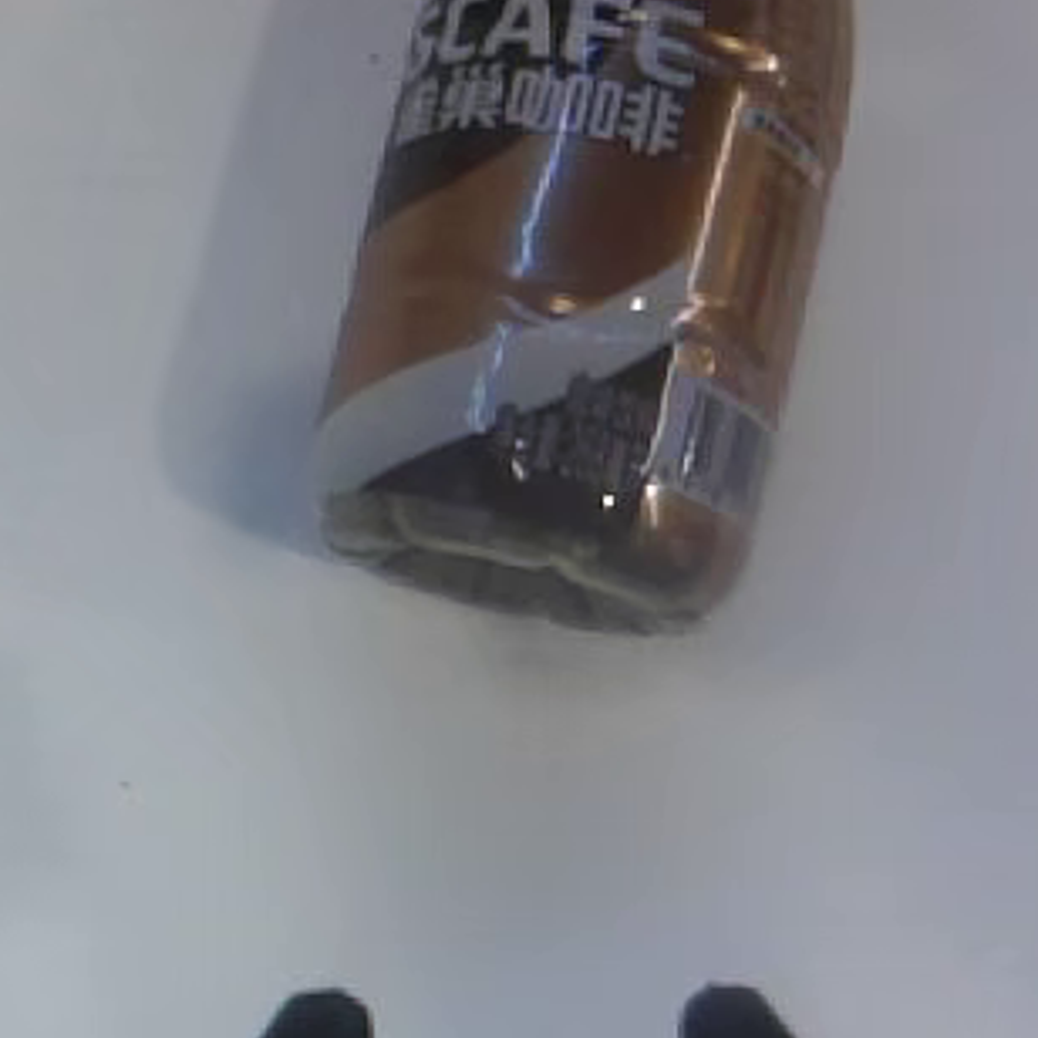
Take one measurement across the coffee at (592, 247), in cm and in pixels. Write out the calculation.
Actual span: about 5.5 cm
Edges: (372, 198), (806, 295)
Span in pixels = sqrt((806 - 372)^2 + (295 - 198)^2) = 445 px
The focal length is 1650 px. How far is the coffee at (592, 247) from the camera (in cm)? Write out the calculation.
Depth = focal length * actual span / span in pixels = 1650 * 5.5 / 445 = 20.4 cm
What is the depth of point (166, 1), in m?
0.243
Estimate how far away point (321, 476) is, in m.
0.202
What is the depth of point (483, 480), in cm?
18.8
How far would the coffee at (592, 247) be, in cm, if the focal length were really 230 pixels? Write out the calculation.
Depth = focal length * actual span / span in pixels = 230 * 5.5 / 445 = 2.8 cm
